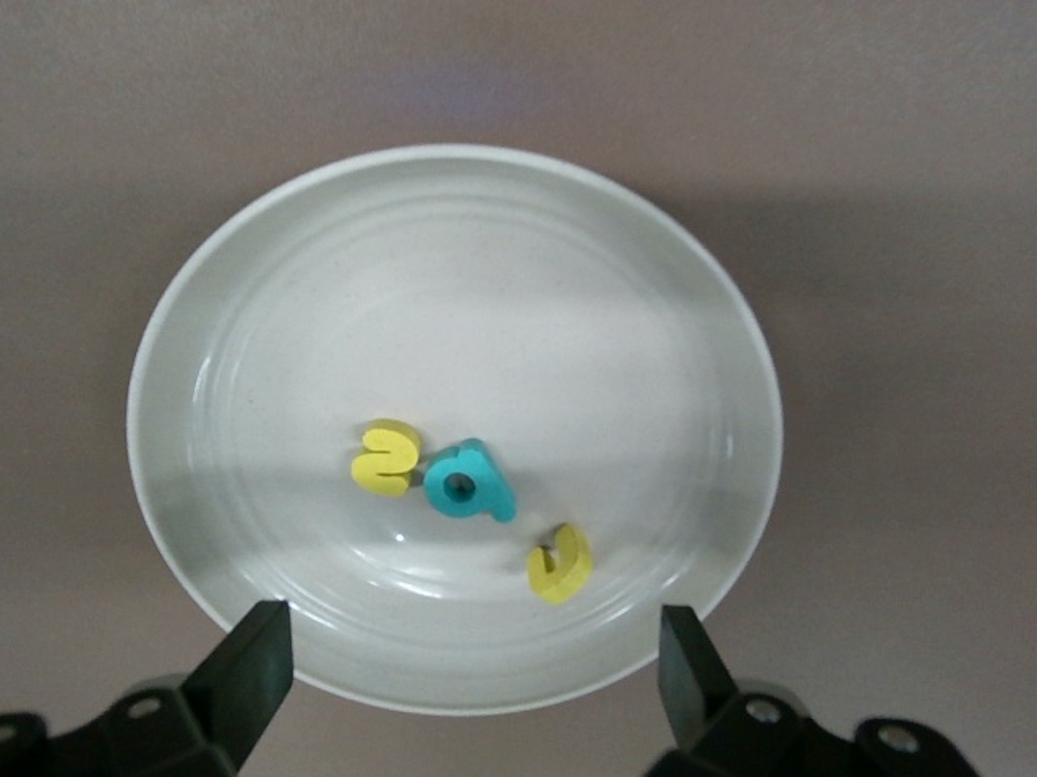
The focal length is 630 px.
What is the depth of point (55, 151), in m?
0.18
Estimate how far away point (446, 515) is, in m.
0.22
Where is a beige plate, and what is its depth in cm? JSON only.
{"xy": [486, 195], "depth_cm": 17.3}
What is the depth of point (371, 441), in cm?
20.2
